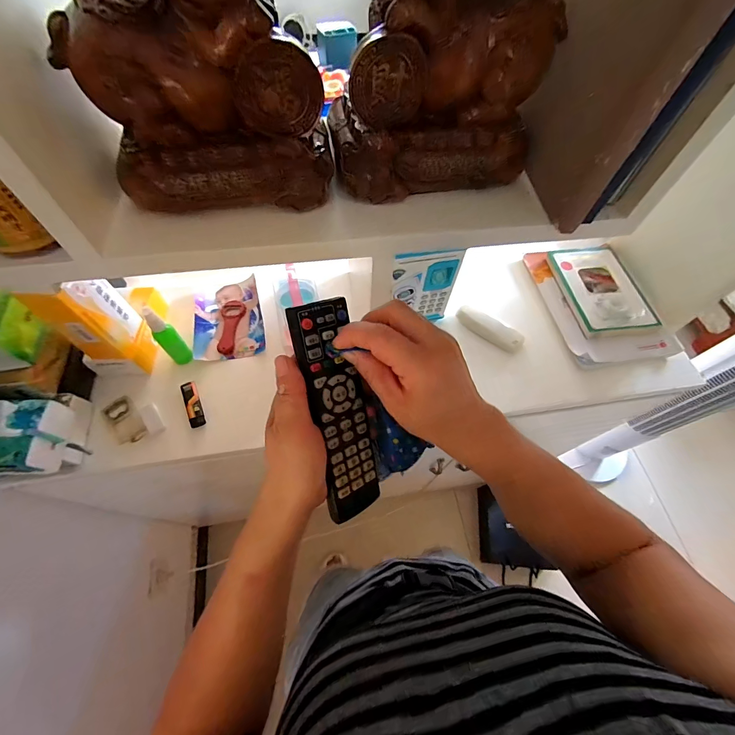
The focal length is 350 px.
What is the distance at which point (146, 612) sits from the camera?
833 millimetres

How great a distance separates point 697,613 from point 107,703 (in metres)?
0.998

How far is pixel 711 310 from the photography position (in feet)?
5.434

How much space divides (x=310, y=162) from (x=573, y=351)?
0.559 m

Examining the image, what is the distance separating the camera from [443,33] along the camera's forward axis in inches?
11.67

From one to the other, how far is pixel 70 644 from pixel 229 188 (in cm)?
85.3

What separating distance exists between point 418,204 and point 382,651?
442 mm

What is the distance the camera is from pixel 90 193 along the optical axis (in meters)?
0.322

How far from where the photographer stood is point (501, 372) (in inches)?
25.88

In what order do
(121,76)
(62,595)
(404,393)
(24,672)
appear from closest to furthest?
(404,393) < (121,76) < (24,672) < (62,595)

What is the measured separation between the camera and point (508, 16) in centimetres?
29.8

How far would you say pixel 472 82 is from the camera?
327mm

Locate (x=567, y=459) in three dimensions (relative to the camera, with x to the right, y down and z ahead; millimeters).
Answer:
(833, 382, 1444)

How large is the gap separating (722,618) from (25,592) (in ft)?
2.953

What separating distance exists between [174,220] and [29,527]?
2.000 feet

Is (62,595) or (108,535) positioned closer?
(62,595)

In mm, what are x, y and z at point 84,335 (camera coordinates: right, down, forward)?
(-404, -45, 495)

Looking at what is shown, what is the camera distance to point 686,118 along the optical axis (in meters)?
0.312

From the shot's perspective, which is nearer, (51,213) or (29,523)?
(51,213)

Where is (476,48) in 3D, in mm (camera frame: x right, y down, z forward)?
(98, -285, 310)

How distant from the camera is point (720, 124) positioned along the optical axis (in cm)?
29.9

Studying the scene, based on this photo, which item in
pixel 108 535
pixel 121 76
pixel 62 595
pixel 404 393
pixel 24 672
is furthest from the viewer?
pixel 108 535

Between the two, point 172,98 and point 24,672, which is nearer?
point 172,98
